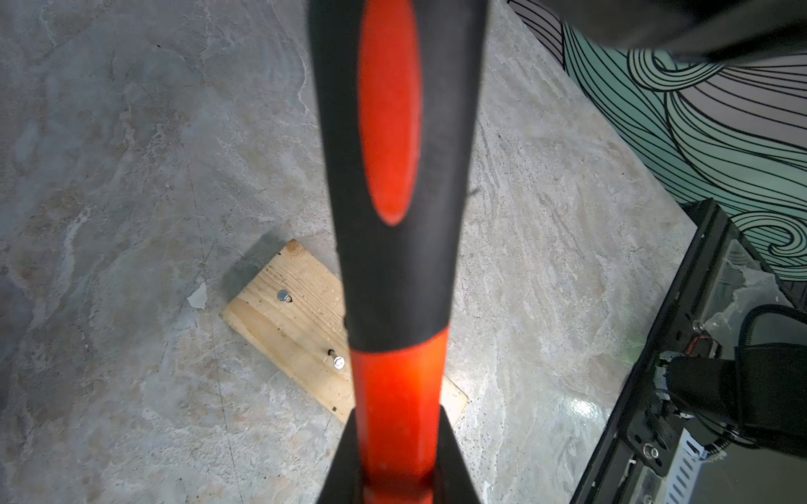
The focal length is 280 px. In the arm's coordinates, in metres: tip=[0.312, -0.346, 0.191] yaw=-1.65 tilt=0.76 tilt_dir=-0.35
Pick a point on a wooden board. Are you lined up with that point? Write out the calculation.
Wooden board: at (295, 329)
Spot straight below the gripper: (398, 417)
Error right in the picture ≈ -0.047 m
Error up in the picture ≈ 0.030 m
Picture right, in the arm's axes = (cos(yaw), sin(yaw)) = (cos(-1.65), sin(-1.65)) = (-0.079, -0.997)
Picture up, in the arm's axes = (-sin(yaw), cos(yaw)) = (0.997, -0.079)
Move = error right × picture right + error up × picture up = -0.047 × (-0.079, -0.997) + 0.030 × (0.997, -0.079) = (0.034, 0.044) m
Target = tip + move = (0.312, -0.346) + (0.034, 0.044) = (0.346, -0.302) m
Length of the move = √(0.034² + 0.044²) = 0.056 m
Lined up (within 0.02 m)? 0.056 ≥ 0.02, so no
